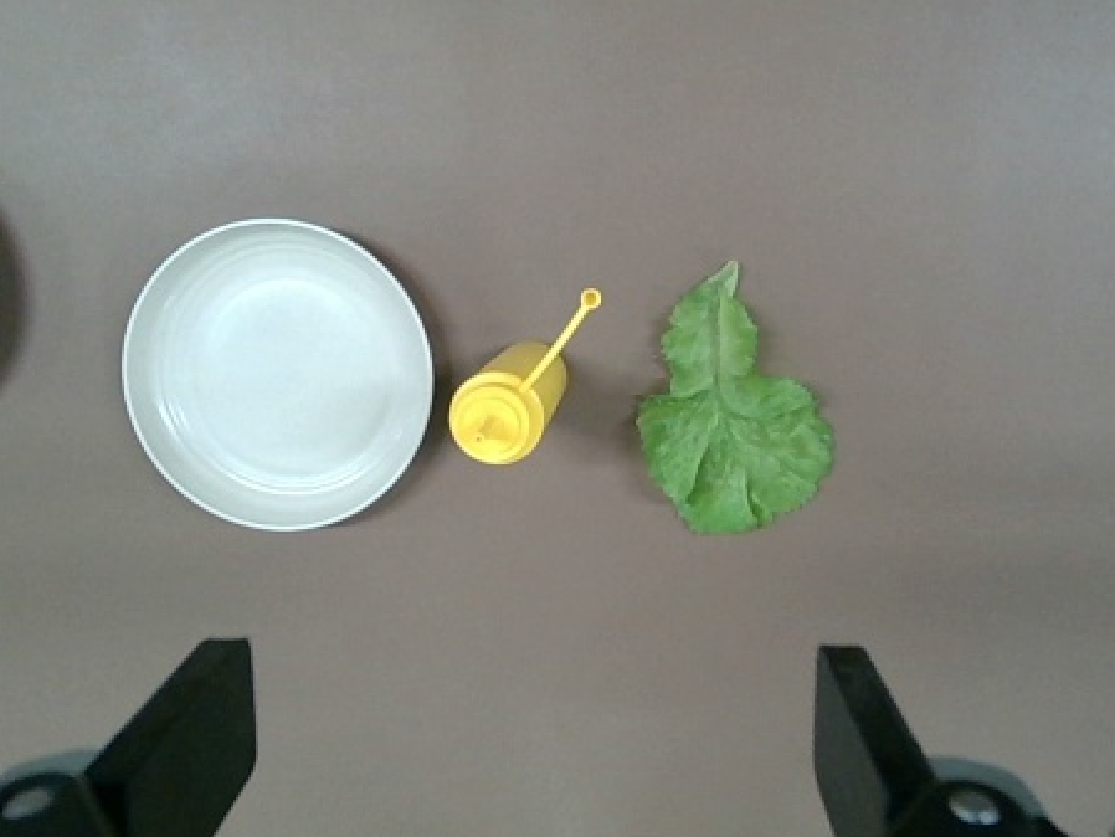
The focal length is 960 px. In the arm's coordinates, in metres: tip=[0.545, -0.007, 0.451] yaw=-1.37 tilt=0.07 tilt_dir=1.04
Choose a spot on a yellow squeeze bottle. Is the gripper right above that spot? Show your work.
Yellow squeeze bottle: at (505, 408)
Where the gripper would land: (619, 362)
Offset right in the picture: about -0.051 m
Offset up in the picture: about -0.004 m
Picture right, in the arm's axes = (cos(yaw), sin(yaw)) = (cos(-1.37), sin(-1.37)) = (0.199, -0.980)
Picture up, in the arm's axes = (-sin(yaw), cos(yaw)) = (0.980, 0.199)
Move = offset right * picture right + offset up * picture up = -0.051 * (0.199, -0.980) + (-0.004) * (0.980, 0.199) = (-0.014, 0.049) m
New position = tip + move = (0.545, -0.007) + (-0.014, 0.049) = (0.531, 0.042) m
Distance to move = sqrt((-0.014)^2 + 0.049^2) = 0.051 m
Lined up (within 0.02 m)? 0.051 >= 0.02, so no
